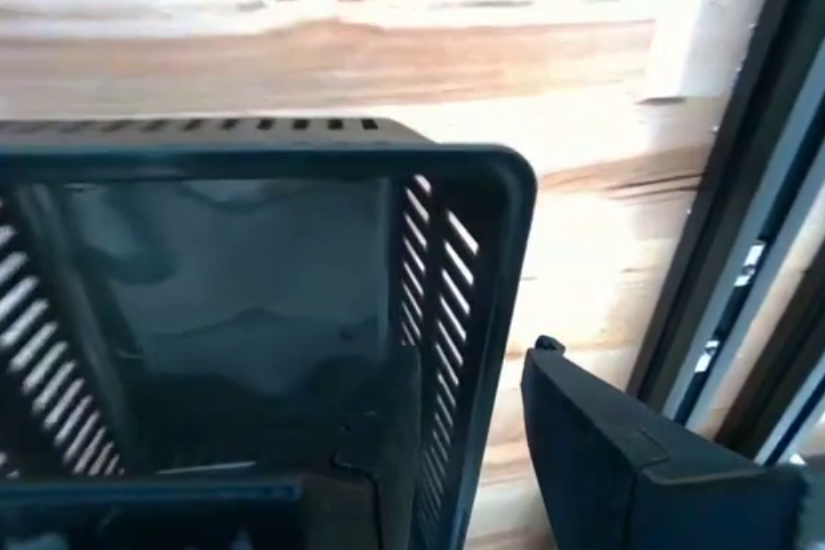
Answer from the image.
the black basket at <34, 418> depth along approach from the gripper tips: 0.014 m.
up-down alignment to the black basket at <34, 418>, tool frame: Down: 0.024 m.
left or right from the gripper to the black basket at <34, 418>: Left.
